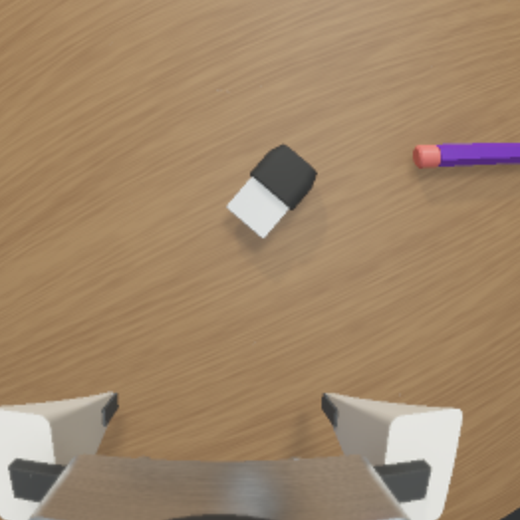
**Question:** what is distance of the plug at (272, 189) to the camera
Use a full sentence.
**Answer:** The plug at (272, 189) has a depth from the camera of 6.2 in.

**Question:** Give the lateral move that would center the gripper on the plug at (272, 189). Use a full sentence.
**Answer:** The off-center distance of the plug at (272, 189) from the gripper centerline is 0.8 in right.

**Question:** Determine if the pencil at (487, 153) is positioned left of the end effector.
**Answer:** Nope.

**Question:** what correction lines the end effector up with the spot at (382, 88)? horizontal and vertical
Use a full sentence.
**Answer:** Centering the claw on the spot at (382, 88) means moving it 2.9 in right and 5.3 in up.

